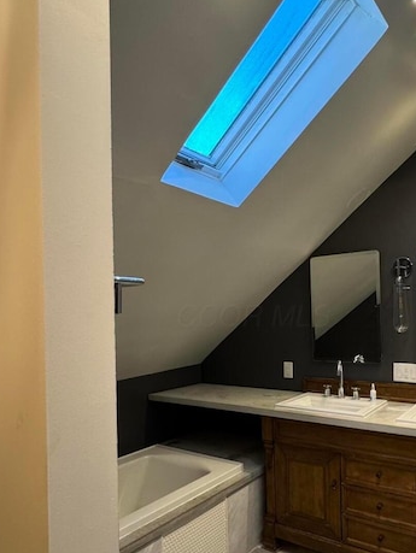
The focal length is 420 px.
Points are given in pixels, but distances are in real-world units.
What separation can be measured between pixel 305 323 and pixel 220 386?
2.80 ft

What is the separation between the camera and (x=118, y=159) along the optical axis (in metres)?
1.64

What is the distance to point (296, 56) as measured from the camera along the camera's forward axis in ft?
6.37

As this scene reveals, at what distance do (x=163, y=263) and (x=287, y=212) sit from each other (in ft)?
2.54

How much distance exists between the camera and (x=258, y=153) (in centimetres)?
210

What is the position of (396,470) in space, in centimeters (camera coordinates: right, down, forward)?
(93, 97, 191)

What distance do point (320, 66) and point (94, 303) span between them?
168 cm

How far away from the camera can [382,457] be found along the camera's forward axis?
1.95 meters

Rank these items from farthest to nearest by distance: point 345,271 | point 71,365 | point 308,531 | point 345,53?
1. point 345,271
2. point 308,531
3. point 345,53
4. point 71,365

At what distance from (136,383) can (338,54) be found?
2.22m

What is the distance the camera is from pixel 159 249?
2120 millimetres

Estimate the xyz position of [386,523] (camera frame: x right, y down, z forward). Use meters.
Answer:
(0.90, 1.25, 1.92)

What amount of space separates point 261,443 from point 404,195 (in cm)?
187

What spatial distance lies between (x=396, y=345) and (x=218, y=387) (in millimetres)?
1348

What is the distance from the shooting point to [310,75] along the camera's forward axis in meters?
1.94

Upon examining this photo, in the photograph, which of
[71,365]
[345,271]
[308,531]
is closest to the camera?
[71,365]

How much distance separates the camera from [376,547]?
1947 millimetres

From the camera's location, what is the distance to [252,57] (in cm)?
201

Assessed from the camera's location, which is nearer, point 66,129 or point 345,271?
point 66,129

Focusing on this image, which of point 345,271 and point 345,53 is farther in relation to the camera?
point 345,271

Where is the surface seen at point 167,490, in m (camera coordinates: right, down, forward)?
(-0.25, 1.38, 2.61)

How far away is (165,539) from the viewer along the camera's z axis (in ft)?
6.19

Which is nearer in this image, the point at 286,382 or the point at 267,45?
the point at 267,45
